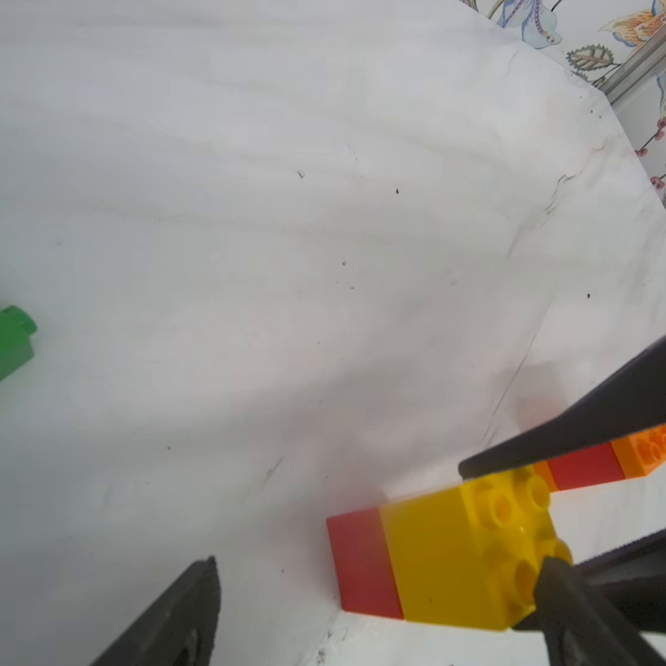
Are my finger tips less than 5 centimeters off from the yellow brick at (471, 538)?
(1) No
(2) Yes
2
